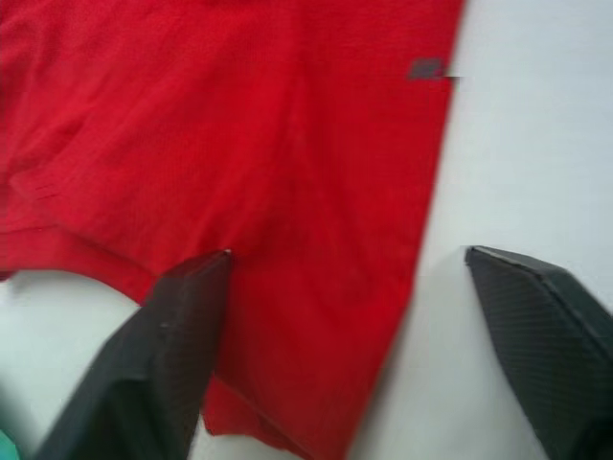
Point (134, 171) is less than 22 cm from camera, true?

yes

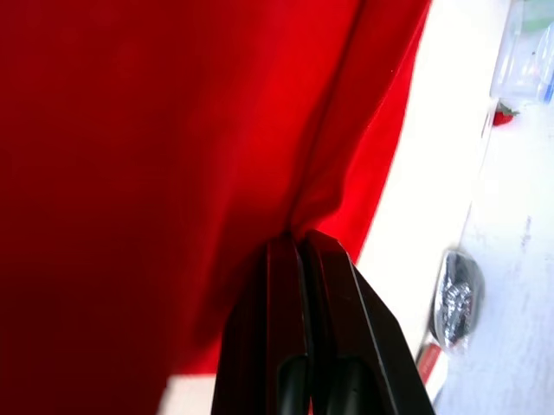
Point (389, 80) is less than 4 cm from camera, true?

no

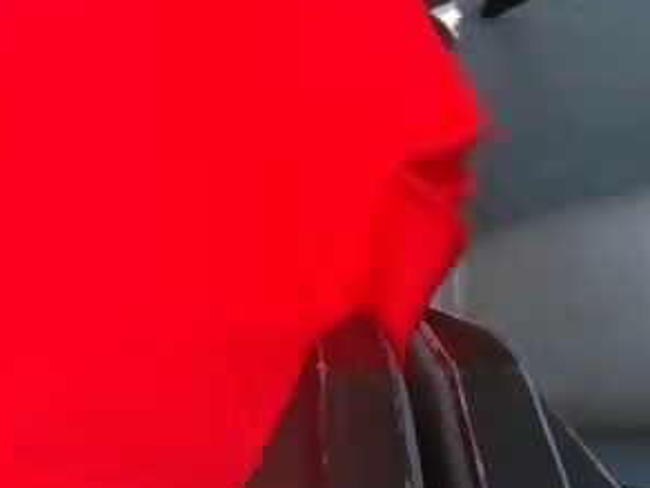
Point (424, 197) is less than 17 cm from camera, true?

yes

